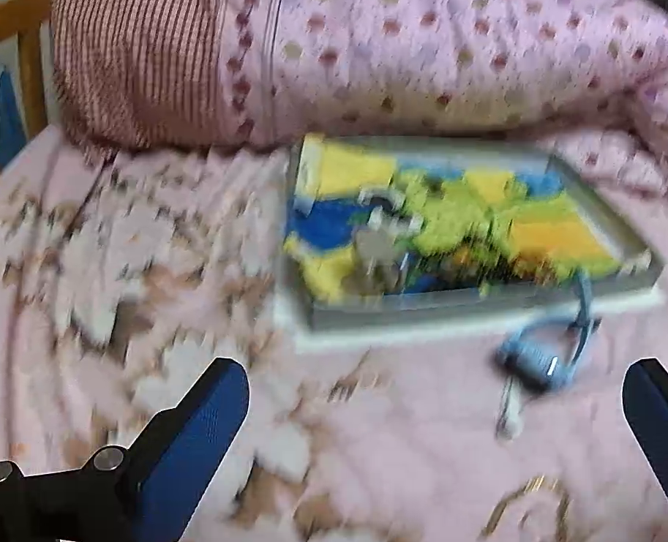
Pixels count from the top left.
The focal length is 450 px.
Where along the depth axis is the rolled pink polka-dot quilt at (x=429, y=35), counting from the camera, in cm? Approx. 43 cm.
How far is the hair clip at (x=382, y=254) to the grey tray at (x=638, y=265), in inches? Approx. 9 in.
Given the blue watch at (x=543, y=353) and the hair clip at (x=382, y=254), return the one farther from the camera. The hair clip.
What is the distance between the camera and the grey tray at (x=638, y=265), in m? Approx. 0.34 m.
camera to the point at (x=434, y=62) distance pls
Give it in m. Approx. 0.44 m.
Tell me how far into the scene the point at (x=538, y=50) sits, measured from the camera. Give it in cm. Approx. 42 cm.
